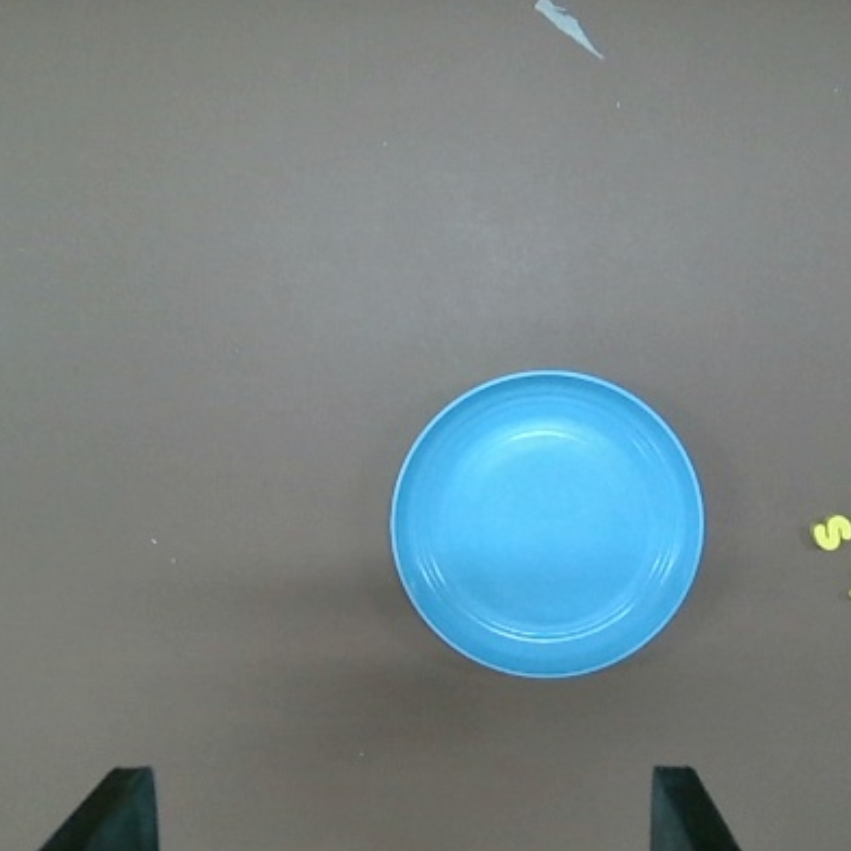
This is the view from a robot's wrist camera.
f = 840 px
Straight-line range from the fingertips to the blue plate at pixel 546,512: 392mm.
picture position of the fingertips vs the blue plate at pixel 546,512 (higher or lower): Lower.
